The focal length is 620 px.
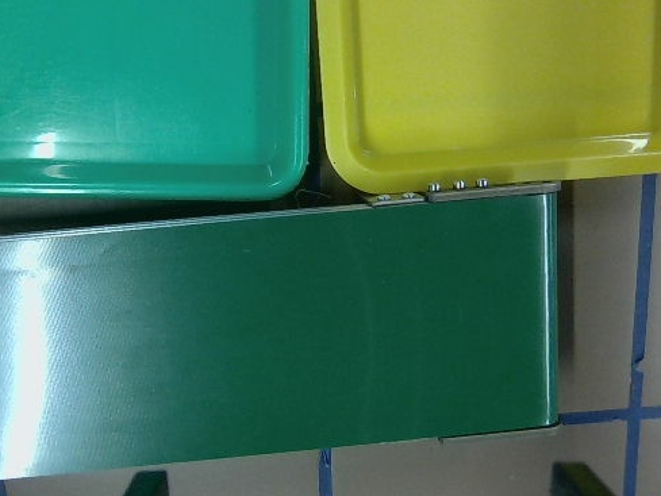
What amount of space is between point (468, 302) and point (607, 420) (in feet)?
0.620

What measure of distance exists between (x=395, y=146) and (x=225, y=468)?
0.878ft

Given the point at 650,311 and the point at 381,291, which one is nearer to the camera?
the point at 381,291

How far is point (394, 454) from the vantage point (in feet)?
1.551

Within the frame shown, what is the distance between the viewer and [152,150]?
1.361ft

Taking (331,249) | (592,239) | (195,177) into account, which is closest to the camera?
(331,249)

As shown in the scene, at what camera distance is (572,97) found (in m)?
0.428

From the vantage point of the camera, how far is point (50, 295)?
0.365 m

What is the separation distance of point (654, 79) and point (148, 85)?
339mm

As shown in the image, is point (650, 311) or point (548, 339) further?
point (650, 311)

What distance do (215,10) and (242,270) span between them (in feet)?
0.559

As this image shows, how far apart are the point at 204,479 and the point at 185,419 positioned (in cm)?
10.7

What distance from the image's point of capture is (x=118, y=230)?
1.186 ft

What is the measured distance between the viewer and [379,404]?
0.389 meters

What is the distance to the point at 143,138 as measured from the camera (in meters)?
0.413

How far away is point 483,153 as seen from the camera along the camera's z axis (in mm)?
426

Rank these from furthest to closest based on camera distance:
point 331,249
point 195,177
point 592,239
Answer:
point 592,239
point 195,177
point 331,249

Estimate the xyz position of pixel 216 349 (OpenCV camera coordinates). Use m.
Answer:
(-0.069, 0.061, 0.377)

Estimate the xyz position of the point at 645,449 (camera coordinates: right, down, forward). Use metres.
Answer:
(0.243, 0.156, 0.487)

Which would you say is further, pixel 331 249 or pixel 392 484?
pixel 392 484

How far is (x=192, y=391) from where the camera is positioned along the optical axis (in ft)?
1.247

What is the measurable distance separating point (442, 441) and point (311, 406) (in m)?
0.088

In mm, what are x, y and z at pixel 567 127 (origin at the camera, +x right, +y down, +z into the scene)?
(162, -82, 432)
